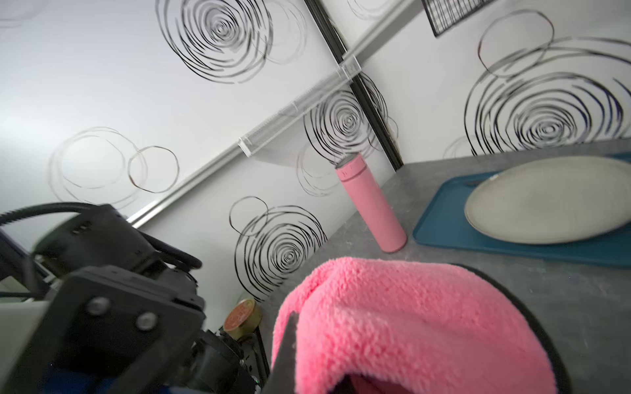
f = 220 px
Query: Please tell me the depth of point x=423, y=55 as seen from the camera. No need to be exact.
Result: That's 24 in.
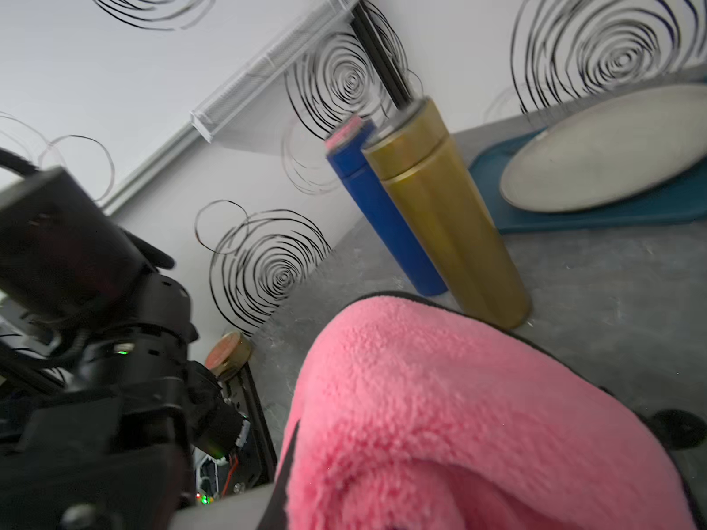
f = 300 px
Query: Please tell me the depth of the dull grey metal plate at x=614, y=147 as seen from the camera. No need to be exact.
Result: That's 15 in.
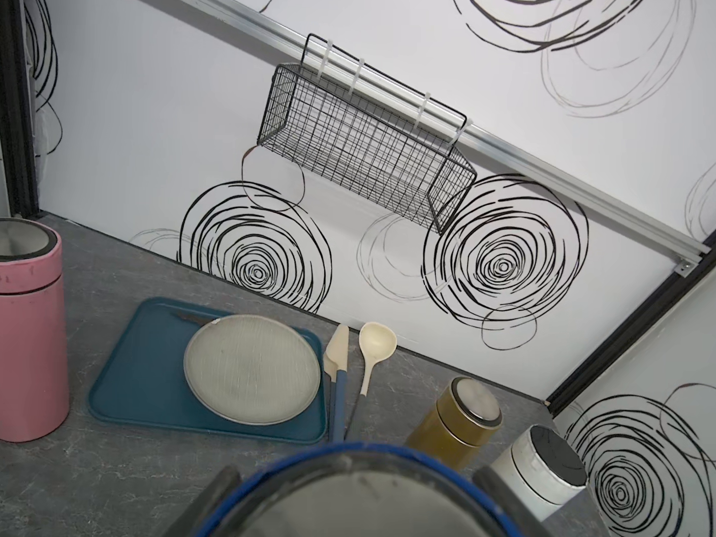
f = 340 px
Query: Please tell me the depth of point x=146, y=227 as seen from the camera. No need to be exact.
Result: That's 27 in.
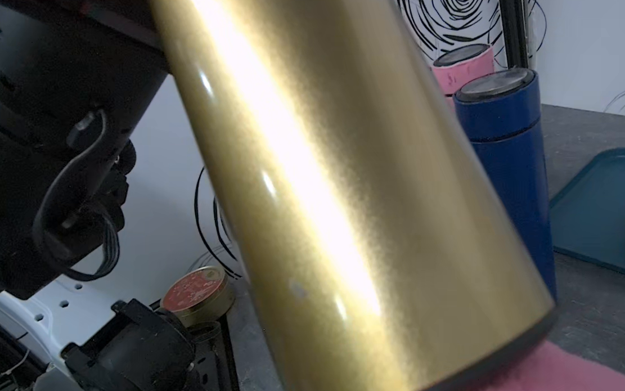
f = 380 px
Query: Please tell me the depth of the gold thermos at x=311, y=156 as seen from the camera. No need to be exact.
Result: That's 3 in.
